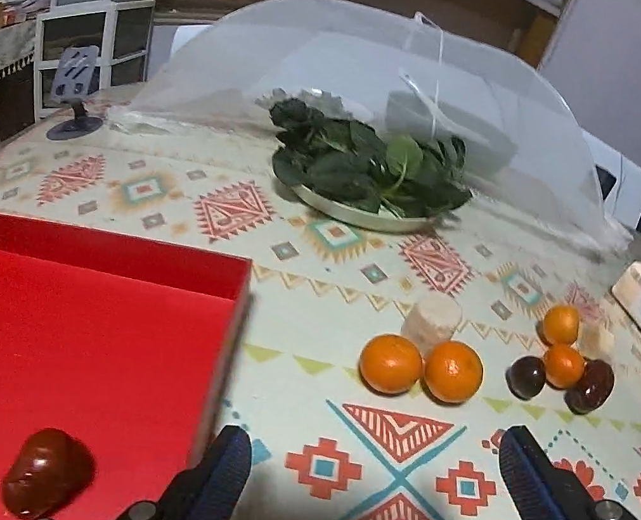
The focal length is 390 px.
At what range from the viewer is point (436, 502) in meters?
0.161

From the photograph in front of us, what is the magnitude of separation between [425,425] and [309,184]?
216 mm

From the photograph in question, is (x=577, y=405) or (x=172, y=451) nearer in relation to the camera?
(x=172, y=451)

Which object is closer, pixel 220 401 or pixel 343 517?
pixel 343 517

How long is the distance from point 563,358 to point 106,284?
12.51 inches

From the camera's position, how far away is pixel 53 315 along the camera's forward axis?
0.201 m

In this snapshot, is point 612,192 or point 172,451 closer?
point 172,451

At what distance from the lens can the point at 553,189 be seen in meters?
0.434

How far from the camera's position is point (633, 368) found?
278 millimetres

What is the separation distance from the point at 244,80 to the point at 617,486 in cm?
58.2

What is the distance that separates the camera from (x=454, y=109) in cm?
50.6

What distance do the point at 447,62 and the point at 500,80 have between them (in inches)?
3.05

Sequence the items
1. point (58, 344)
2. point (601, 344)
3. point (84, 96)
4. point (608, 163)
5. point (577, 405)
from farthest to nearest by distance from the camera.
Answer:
1. point (608, 163)
2. point (84, 96)
3. point (601, 344)
4. point (577, 405)
5. point (58, 344)

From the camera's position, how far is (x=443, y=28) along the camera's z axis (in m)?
1.252

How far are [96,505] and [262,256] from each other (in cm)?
20.1

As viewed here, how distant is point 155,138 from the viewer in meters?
0.426

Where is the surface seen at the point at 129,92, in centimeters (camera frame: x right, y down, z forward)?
(-32.6, -29.3, 56.0)

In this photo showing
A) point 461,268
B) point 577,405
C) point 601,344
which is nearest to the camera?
point 577,405

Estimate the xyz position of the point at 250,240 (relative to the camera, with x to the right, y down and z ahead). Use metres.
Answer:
(-0.055, -0.016, 0.300)

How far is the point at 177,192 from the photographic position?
0.337 meters

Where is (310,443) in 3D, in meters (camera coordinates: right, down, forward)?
(-0.007, 0.090, 0.178)

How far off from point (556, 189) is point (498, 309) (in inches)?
9.75

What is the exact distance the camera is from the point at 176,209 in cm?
31.5
